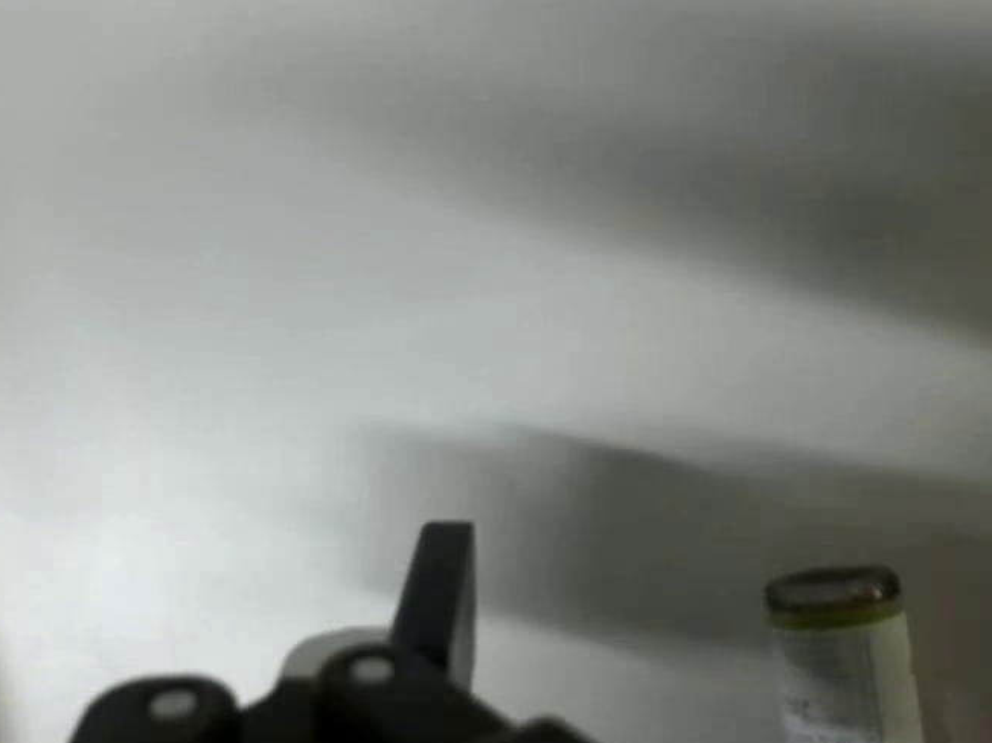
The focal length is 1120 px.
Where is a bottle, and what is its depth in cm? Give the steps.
Pixel: (851, 719)
Edges: (778, 703), (916, 684)
Apparent span = √((916 - 778)² + (703 - 684)²) = 139 px
True span ≈ 2.4 cm
Depth = focal length · true span / apparent span = 1120 · 2.4 / 139 = 19.3 cm
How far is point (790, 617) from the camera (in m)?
0.20
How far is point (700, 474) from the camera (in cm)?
21.3
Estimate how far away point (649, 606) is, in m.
0.21
